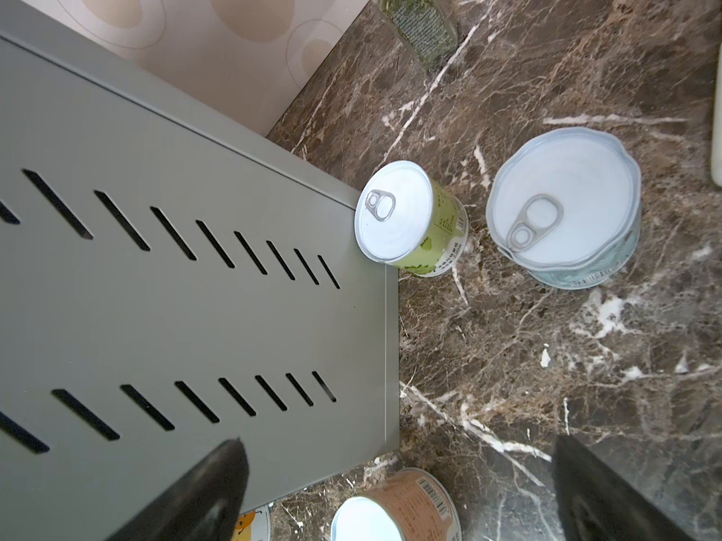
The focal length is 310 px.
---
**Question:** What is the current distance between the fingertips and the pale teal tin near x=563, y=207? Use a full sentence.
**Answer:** From the fingertips, the distance to the pale teal tin near x=563, y=207 comes to 14.1 centimetres.

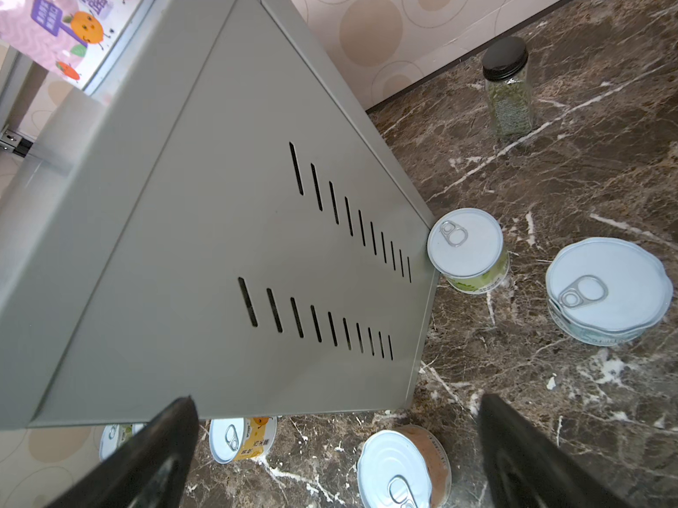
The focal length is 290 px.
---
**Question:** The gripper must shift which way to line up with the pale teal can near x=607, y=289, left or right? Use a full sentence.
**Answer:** Relative to my fingers, the pale teal can near x=607, y=289 is on my right.

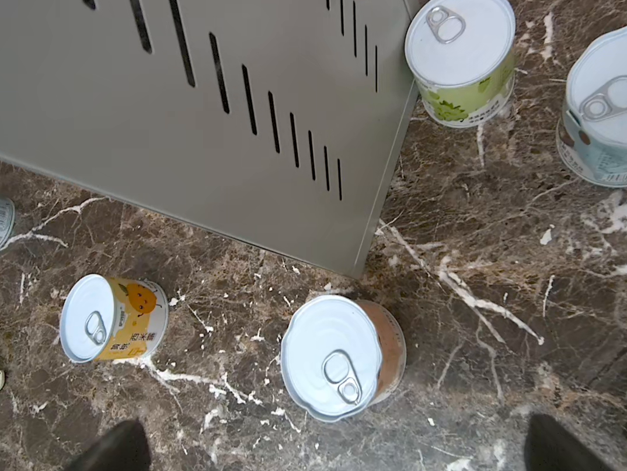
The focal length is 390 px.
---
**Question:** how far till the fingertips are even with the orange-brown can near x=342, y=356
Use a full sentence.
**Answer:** The gripper's remaining advance to be level with the orange-brown can near x=342, y=356 is 12.9 centimetres.

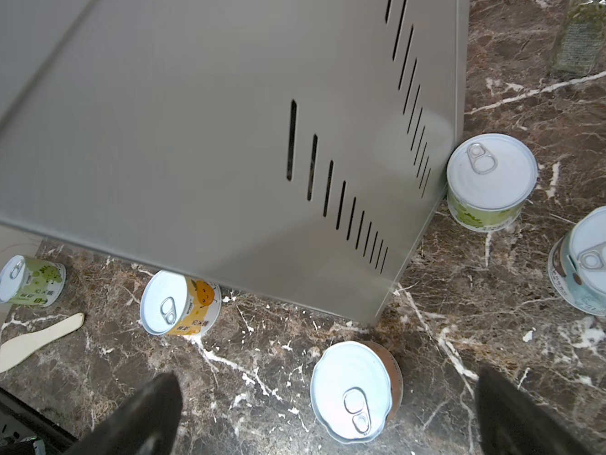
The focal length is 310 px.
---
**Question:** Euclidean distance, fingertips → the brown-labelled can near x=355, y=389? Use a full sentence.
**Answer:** The brown-labelled can near x=355, y=389 is located 19.7 centimetres from the end effector's fingertips.

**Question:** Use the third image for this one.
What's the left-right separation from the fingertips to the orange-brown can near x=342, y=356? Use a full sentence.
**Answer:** The sideways correction needed to align the end effector with the orange-brown can near x=342, y=356 is 0.7 centimetres to the right.

